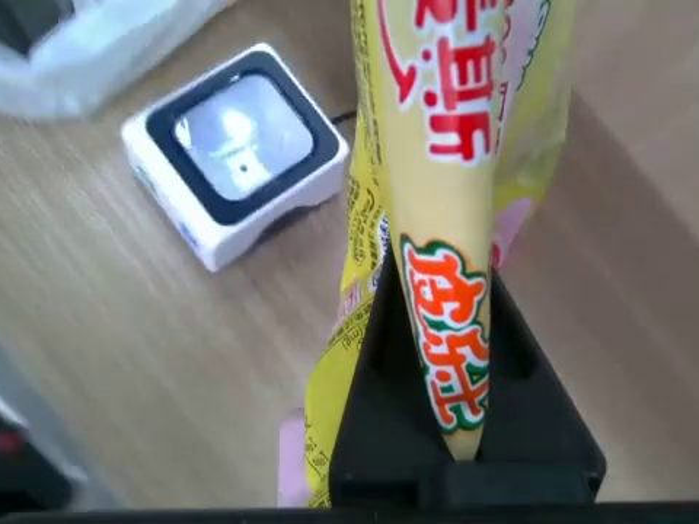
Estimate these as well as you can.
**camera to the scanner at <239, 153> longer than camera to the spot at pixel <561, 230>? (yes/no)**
no

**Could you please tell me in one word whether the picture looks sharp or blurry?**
Blurry

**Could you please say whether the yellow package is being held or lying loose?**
Held by the gripper

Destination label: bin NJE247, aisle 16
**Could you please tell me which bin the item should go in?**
The item should go in bin NJE247.

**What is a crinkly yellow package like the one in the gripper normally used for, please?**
Holding snack food

